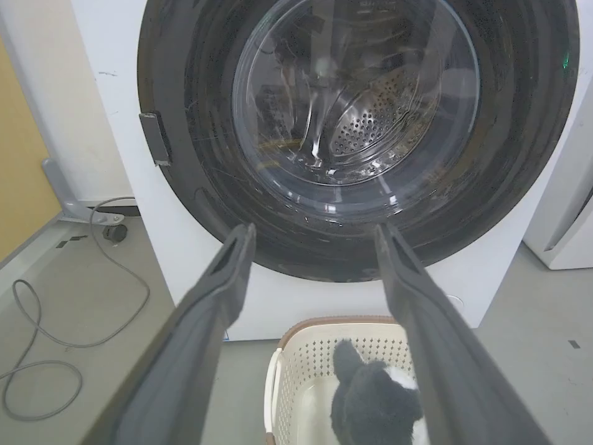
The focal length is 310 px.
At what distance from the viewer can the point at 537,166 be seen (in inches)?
13.95

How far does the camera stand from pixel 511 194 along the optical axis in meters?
0.38

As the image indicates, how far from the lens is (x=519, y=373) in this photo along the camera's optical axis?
57.2cm

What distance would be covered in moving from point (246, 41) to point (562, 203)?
84.2 centimetres

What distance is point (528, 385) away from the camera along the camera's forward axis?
0.55 metres

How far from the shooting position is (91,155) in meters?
0.98

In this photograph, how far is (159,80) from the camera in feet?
1.09

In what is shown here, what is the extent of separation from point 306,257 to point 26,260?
0.92 m

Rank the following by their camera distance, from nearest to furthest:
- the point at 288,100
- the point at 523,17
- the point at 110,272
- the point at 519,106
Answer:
the point at 523,17 < the point at 519,106 < the point at 288,100 < the point at 110,272

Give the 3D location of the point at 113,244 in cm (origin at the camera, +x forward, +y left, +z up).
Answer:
(99.1, 57.2, -6.9)

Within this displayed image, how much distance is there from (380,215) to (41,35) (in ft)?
3.17

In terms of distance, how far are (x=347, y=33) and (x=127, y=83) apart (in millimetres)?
266

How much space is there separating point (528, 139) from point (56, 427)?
87.6 cm

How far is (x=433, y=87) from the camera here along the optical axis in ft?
1.27

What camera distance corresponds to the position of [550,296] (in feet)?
2.35

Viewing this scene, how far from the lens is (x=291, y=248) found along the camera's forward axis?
0.46 m

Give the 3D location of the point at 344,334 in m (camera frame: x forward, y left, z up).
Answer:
(0.535, -0.083, -0.198)

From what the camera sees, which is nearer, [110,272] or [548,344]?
[548,344]

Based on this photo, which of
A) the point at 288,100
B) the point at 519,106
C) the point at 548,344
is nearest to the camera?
the point at 519,106

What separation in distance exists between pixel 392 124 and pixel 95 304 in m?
0.81

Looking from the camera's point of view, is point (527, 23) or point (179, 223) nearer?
point (527, 23)

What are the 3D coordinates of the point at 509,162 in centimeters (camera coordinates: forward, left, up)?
(36.0, -26.9, 7.6)

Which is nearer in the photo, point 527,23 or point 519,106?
point 527,23
